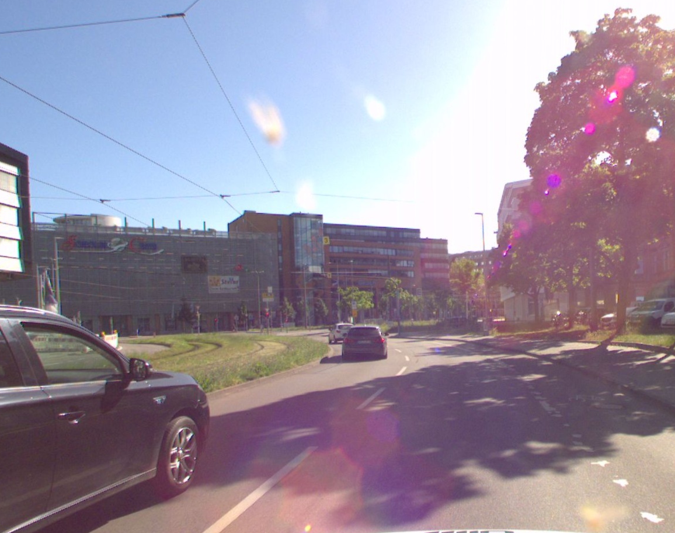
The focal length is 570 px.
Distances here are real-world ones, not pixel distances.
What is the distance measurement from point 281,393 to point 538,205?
42.5 ft

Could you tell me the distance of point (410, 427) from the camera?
780 centimetres

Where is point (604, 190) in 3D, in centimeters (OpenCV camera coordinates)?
(847, -243, 1689)

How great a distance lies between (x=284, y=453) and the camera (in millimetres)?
6536

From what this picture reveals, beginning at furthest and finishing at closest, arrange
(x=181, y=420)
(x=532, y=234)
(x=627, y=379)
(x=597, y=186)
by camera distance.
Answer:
(x=532, y=234)
(x=597, y=186)
(x=627, y=379)
(x=181, y=420)

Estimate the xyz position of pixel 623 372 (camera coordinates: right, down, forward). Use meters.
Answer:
(6.67, 2.41, 12.00)

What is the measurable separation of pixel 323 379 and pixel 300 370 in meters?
2.96

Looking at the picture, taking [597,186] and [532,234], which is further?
[532,234]

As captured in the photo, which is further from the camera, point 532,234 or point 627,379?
point 532,234

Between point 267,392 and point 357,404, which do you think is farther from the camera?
point 267,392

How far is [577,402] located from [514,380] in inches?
142

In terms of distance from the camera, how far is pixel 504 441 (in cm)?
630

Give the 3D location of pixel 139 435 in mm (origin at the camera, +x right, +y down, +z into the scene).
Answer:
(-1518, 1354, 4899)

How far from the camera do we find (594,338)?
2325cm

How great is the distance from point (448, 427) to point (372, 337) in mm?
14437

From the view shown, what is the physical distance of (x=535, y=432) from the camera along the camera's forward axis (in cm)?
687

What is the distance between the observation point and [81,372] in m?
4.41

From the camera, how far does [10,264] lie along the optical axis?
73.0m

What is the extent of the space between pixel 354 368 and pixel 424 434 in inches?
429

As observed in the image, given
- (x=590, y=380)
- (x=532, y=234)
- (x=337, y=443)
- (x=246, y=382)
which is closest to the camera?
(x=337, y=443)

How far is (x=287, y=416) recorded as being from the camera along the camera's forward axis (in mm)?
9108

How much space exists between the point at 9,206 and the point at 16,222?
6.21 feet

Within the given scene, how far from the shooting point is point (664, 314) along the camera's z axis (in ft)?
85.5
